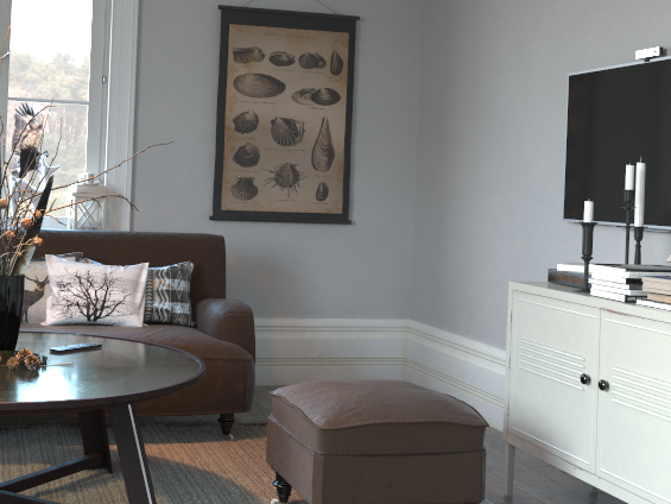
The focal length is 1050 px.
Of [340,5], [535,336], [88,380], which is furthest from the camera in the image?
[340,5]

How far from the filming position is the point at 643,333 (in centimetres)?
312

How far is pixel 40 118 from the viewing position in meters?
5.27

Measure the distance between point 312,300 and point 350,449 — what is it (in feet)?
8.92

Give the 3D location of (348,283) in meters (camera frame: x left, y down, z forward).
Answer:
(-0.07, 0.17, 5.84)

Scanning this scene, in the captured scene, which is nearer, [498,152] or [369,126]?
[498,152]

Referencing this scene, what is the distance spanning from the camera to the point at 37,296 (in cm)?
444

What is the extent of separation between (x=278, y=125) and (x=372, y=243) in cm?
85

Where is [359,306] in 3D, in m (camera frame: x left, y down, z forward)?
(-0.13, 0.29, 5.87)

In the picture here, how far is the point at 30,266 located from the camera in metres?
4.46

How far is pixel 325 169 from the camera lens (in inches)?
225

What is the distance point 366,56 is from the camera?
19.0 feet

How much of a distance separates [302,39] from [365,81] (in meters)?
0.43

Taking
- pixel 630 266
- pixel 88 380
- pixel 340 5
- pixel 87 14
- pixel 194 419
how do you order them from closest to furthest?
pixel 88 380, pixel 630 266, pixel 194 419, pixel 87 14, pixel 340 5

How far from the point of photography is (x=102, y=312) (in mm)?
4446

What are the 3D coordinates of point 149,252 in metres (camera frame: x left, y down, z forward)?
(0.86, 0.00, 4.84)

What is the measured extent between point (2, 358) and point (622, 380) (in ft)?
6.06

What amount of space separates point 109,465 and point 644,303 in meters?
1.90

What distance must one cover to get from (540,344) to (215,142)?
8.10 feet

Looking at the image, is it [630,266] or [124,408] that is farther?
[630,266]

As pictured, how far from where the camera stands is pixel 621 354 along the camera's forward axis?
10.6 feet

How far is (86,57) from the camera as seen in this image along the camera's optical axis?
17.5 ft
